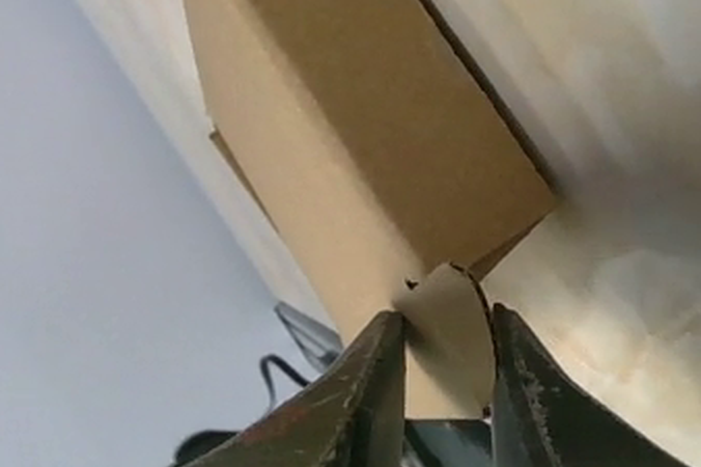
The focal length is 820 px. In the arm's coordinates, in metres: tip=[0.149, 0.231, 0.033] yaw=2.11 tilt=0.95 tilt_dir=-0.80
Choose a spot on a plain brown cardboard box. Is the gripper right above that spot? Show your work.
Plain brown cardboard box: at (388, 171)
Spot straight below the gripper: (552, 254)
Gap right in the image ~ -0.016 m
Gap up in the image ~ 0.032 m
Image right, in the arm's axes = (cos(yaw), sin(yaw)) = (cos(2.11), sin(2.11)) = (-0.513, 0.858)
Image up, in the arm's axes = (-sin(yaw), cos(yaw)) = (-0.858, -0.513)
Move = gap right * image right + gap up * image up = -0.016 * (-0.513, 0.858) + 0.032 * (-0.858, -0.513) = (-0.019, -0.030) m
Target = tip + move = (0.149, 0.231) + (-0.019, -0.030) = (0.130, 0.201) m
Distance to move = sqrt((-0.019)**2 + (-0.030)**2) = 0.036 m
Lined up (within 0.02 m)? 0.036 >= 0.02, so no
